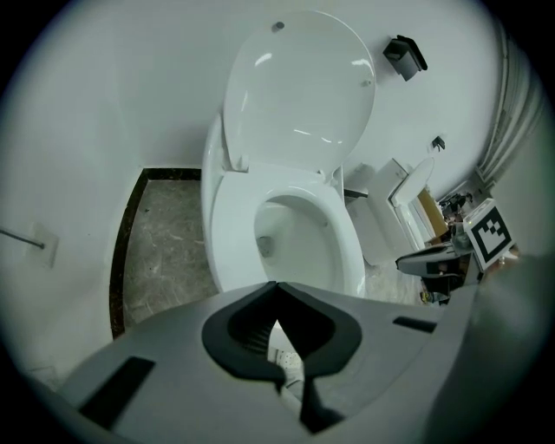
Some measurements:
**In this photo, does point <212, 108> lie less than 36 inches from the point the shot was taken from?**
Yes.

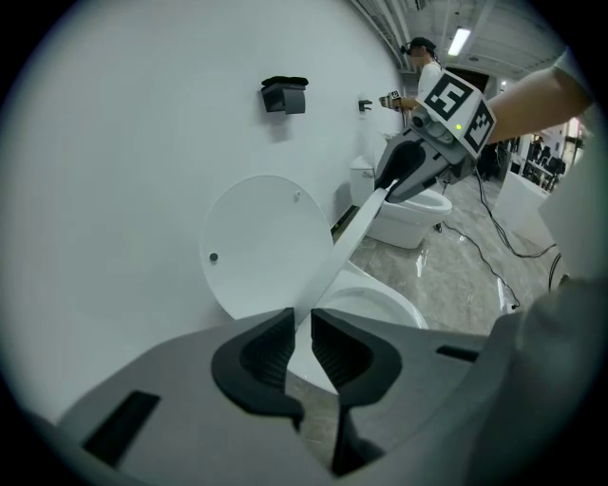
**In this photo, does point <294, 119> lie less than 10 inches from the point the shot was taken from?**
No.

